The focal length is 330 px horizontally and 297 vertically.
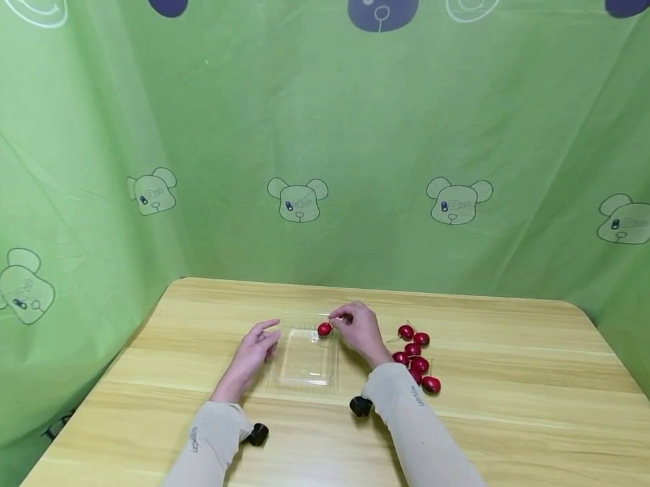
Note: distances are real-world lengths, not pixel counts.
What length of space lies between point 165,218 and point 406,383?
61.8 centimetres

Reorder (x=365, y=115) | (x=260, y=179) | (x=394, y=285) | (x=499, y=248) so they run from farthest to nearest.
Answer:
(x=394, y=285), (x=499, y=248), (x=260, y=179), (x=365, y=115)

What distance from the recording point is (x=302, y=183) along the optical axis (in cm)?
65.2

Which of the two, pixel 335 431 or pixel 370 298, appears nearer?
pixel 335 431

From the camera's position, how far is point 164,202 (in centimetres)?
70.7

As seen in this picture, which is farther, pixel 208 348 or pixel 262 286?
pixel 262 286

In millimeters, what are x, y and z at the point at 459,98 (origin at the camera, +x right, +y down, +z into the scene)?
(217, -261, 531)

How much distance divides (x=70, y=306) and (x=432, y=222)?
69.8 centimetres

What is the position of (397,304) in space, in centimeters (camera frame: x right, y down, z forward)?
(16.6, 15.6, 75.3)

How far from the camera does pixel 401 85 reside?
52.6cm

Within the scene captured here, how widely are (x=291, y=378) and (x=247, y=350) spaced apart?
0.109 metres

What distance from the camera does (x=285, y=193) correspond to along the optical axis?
2.204ft

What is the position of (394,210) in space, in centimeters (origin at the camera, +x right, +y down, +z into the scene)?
(14.4, -7.8, 68.3)

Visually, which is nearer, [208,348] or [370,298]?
[208,348]

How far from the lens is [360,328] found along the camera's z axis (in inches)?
23.52

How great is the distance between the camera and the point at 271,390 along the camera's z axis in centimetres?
60.6

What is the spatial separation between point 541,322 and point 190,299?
813 millimetres

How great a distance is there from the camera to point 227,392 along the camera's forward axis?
0.532 meters

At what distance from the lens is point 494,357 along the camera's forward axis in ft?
2.160

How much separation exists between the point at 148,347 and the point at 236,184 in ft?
1.382

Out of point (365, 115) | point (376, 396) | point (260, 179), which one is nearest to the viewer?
point (376, 396)

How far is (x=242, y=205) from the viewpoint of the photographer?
0.702 m

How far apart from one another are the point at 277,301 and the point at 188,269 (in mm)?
256
